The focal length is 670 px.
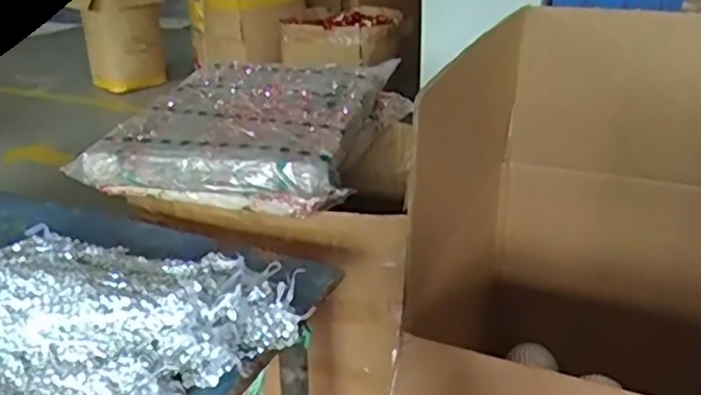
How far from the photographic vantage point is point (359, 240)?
101.0 cm

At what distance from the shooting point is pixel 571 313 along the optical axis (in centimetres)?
137.8

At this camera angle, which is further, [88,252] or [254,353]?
[88,252]

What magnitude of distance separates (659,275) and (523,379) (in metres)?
0.826

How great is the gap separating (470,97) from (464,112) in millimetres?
48

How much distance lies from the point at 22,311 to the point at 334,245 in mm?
452

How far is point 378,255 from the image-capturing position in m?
1.028

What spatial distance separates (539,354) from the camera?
145.7 cm

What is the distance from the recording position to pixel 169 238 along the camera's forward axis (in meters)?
0.932

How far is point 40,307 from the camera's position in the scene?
2.322ft

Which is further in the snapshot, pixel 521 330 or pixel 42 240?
pixel 521 330

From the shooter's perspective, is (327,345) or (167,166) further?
(327,345)

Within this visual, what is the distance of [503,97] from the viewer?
1.318 meters

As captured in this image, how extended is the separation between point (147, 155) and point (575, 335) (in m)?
0.946

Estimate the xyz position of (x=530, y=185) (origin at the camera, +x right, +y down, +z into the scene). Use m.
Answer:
(0.381, -0.025, 1.413)

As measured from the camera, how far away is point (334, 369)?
3.732 feet

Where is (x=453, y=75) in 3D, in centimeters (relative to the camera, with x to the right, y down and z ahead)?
(20.2, -23.9, 130.7)

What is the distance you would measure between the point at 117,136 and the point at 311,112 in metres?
0.298

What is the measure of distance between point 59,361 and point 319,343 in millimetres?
501

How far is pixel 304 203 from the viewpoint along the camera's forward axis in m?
0.961

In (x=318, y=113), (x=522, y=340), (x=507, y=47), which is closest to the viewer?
(x=318, y=113)

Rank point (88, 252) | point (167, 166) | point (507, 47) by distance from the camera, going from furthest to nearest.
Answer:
1. point (507, 47)
2. point (167, 166)
3. point (88, 252)

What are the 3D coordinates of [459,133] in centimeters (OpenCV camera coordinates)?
(23.1, -13.6, 142.5)
